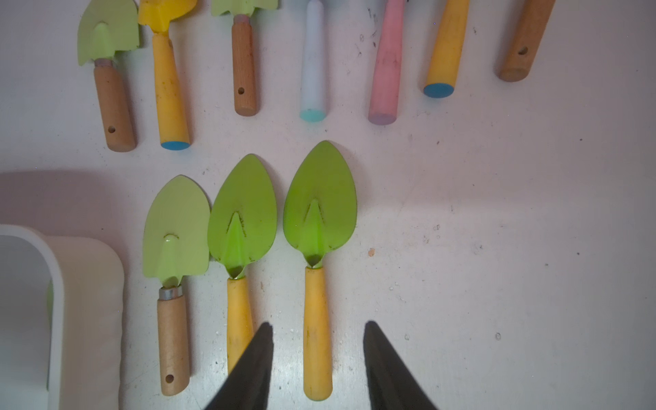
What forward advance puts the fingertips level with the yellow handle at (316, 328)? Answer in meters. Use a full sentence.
The yellow handle at (316, 328) lies ahead of the gripper tips, along the gripper axis, by 0.067 m.
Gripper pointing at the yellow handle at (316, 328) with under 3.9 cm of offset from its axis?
No
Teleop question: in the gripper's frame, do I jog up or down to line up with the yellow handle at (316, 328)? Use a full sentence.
In the tool frame, pointing straight at the yellow handle at (316, 328) requires the gripper to move down.
